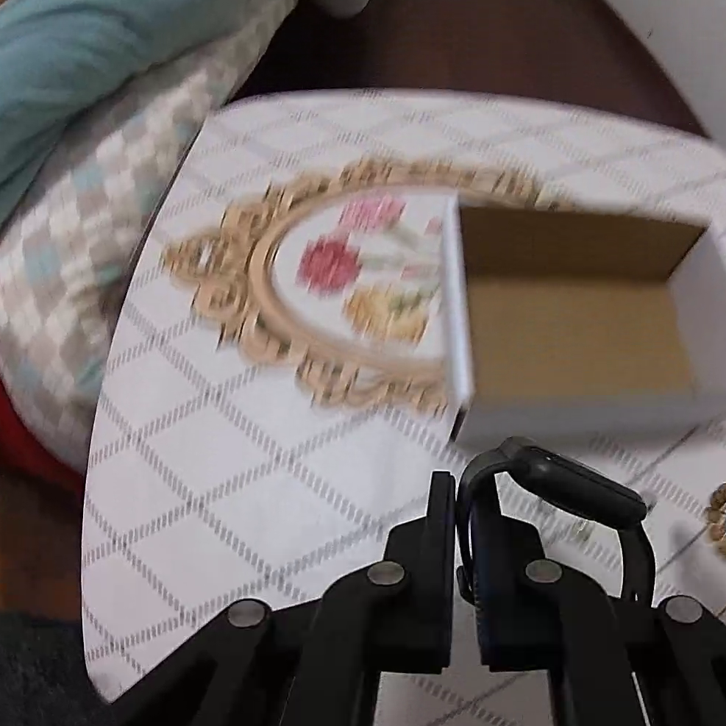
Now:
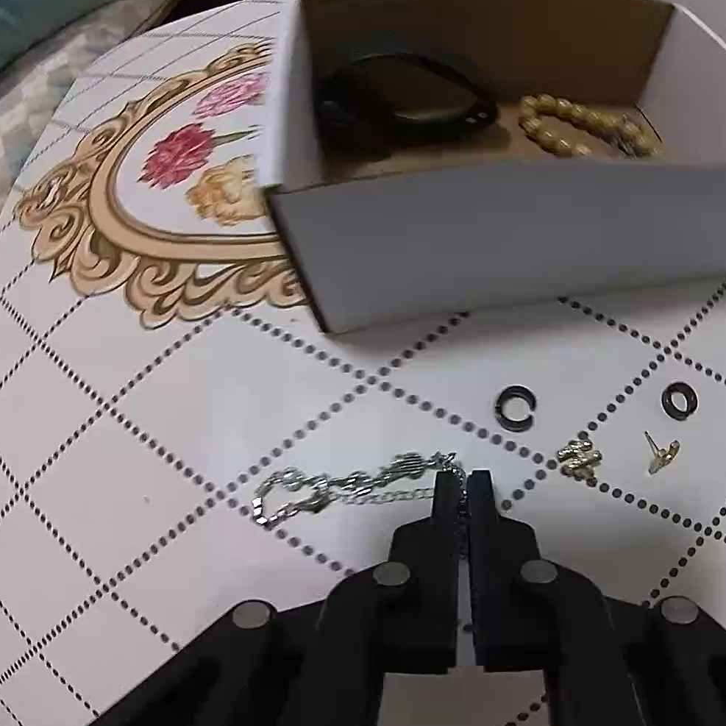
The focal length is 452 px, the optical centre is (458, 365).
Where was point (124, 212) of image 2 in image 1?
[287, 305]
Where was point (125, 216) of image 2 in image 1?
[288, 309]
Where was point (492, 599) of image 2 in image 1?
on the gripper
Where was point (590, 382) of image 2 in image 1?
hidden
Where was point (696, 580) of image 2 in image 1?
hidden
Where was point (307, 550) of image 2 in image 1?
hidden
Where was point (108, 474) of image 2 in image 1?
[286, 503]
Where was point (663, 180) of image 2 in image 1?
[656, 399]
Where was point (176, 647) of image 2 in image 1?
hidden
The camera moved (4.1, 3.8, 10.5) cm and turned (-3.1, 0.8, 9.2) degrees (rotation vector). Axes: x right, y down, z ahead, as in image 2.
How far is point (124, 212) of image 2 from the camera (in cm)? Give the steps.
In image 1: (287, 305)
Lens distortion: too large to triangulate
Depth ≈ 16.2 cm
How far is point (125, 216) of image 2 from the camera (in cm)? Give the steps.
In image 1: (288, 309)
Lens distortion: too large to triangulate
Depth ≈ 16.2 cm
